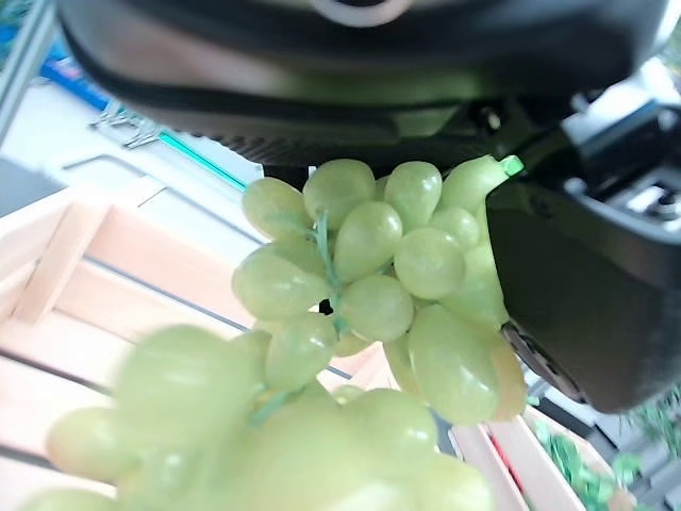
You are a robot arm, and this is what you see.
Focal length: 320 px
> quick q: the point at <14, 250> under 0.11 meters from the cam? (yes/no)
no
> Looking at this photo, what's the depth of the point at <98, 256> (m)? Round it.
0.27 meters
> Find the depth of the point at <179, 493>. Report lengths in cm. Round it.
7 centimeters
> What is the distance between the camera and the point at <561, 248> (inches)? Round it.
2 inches
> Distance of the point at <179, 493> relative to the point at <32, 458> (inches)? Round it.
9 inches
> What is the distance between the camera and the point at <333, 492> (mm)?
65 millimeters
